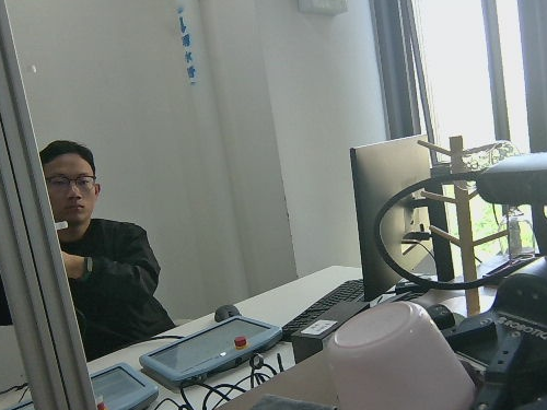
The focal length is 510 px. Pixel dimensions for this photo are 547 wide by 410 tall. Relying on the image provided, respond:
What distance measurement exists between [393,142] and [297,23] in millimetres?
1631

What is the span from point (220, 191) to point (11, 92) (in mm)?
2148

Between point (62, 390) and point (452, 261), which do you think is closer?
point (62, 390)

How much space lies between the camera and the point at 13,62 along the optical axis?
0.57 metres

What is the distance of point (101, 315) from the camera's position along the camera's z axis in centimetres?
148.3

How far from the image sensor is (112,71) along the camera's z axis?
2.63 metres

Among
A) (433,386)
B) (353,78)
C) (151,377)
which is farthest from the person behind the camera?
(353,78)

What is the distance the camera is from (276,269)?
263.9 centimetres

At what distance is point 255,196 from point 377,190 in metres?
1.59

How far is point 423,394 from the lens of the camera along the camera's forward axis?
0.25 meters

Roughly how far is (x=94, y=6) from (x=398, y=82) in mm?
1730

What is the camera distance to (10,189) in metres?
0.56

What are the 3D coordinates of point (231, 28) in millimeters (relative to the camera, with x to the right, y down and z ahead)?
(-203, -853, 2520)

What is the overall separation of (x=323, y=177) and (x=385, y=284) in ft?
5.48

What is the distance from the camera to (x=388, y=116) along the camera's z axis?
313.1cm

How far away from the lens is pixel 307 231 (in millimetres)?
2620

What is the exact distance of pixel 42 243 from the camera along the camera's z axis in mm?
579

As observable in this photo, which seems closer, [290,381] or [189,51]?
[290,381]

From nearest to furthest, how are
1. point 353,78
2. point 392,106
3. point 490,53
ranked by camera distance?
point 490,53 → point 353,78 → point 392,106

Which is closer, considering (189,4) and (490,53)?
(490,53)

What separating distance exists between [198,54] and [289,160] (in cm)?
71.4

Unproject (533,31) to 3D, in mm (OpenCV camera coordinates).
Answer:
(1306, -874, 2560)

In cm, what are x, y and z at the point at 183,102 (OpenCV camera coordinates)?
(-48.5, -55.3, 278.9)
